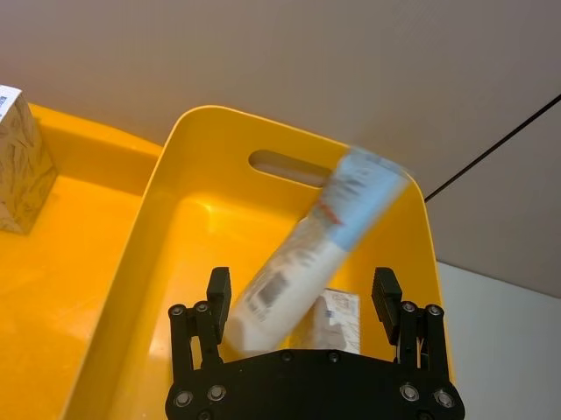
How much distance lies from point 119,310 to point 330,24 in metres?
0.21

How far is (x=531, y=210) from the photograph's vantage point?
0.31 m

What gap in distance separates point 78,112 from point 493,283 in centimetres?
48.9

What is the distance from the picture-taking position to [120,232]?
29.7cm

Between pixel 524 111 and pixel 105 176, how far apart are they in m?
0.33

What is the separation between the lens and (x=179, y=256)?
1.012 feet

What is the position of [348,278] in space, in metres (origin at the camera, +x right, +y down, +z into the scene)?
(0.067, 0.070, 0.347)

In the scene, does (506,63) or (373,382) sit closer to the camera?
(373,382)

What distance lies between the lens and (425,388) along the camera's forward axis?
0.363ft

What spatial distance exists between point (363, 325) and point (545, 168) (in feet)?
0.64

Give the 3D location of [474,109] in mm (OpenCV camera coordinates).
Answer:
(131, -68, 233)

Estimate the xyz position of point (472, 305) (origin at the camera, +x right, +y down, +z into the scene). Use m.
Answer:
(0.221, 0.112, 0.397)

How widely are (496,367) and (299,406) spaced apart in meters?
0.36

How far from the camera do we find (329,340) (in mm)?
250

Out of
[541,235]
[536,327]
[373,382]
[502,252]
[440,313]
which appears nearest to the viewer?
[373,382]

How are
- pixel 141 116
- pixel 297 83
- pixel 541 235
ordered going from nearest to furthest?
pixel 297 83 → pixel 141 116 → pixel 541 235

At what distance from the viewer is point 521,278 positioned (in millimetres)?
419

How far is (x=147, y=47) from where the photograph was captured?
0.23 metres

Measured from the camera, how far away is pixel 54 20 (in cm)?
22.2

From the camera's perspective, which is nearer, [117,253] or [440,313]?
[440,313]

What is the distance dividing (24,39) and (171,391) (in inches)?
10.31

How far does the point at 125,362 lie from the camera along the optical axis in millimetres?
247

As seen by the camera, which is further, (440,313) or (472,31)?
(472,31)
